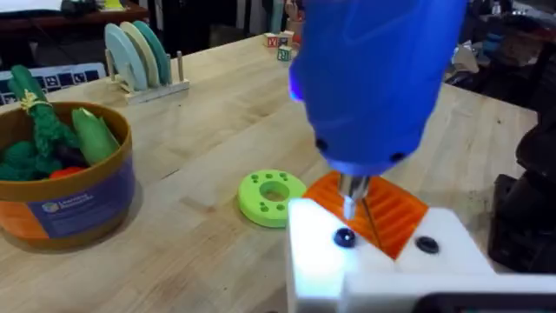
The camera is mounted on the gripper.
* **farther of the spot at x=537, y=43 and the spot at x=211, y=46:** spot at x=211, y=46
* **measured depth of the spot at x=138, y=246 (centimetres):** 32.6
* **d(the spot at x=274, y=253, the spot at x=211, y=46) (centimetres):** 242.2
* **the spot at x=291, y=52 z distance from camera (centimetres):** 84.3
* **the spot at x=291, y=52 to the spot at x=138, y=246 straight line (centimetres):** 66.4
